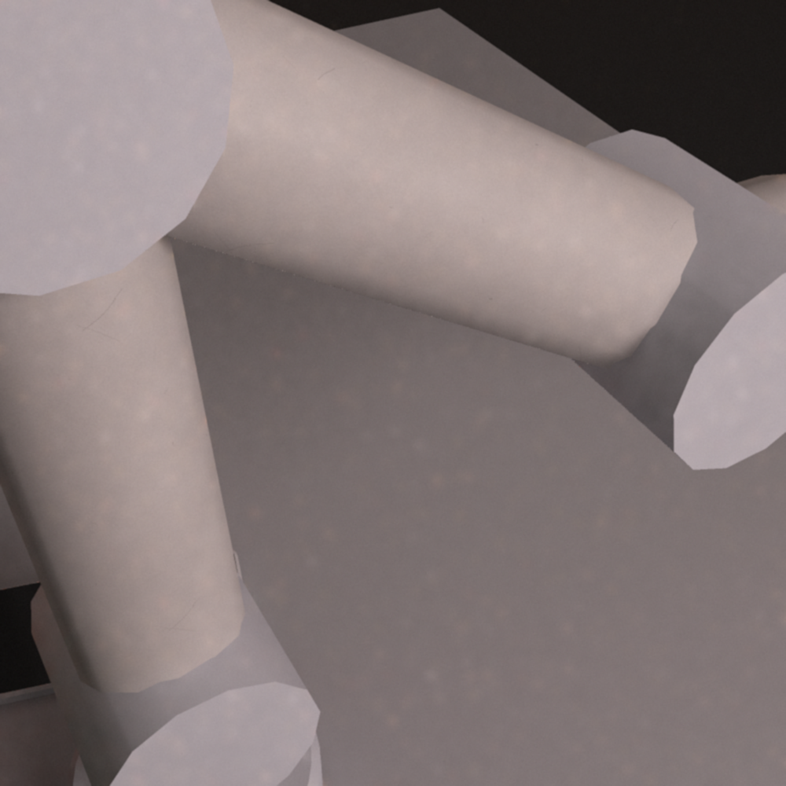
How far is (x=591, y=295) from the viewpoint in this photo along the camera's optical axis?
327mm

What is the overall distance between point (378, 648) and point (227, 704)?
198 mm

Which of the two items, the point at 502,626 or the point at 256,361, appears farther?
the point at 256,361

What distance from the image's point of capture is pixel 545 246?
1.021 ft

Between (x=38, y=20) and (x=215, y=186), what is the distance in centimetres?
6.2

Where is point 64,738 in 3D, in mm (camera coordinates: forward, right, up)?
(533, -166, -174)

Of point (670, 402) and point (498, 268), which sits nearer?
point (498, 268)

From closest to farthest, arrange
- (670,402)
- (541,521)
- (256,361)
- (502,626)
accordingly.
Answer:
1. (670,402)
2. (502,626)
3. (541,521)
4. (256,361)

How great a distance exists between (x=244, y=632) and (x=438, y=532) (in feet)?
0.794

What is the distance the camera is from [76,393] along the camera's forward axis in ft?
0.940

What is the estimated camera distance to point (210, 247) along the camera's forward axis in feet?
0.930

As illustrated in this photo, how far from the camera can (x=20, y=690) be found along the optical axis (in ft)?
1.786

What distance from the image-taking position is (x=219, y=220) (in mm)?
269

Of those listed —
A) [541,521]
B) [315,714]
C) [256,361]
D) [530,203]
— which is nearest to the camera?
[530,203]

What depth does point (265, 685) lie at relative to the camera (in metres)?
0.390

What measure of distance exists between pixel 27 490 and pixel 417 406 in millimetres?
423

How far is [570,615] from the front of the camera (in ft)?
1.935

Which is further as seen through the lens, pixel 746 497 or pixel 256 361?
pixel 256 361

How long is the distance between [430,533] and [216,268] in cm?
31.9

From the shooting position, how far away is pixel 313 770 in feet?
1.588

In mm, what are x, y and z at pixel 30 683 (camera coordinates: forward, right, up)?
(547, -188, -151)

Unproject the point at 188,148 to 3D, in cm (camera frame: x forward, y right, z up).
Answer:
(24.3, -4.7, 5.6)

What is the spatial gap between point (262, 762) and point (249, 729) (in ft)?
0.091
